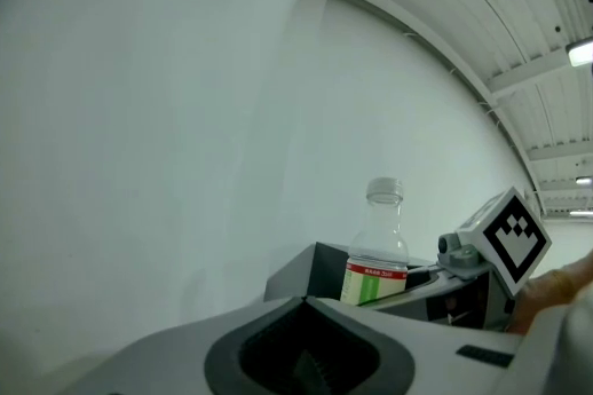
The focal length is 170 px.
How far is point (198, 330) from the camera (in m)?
0.060
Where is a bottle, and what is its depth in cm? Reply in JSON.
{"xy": [379, 254], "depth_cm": 15.6}
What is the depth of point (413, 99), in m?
0.831
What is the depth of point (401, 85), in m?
0.806
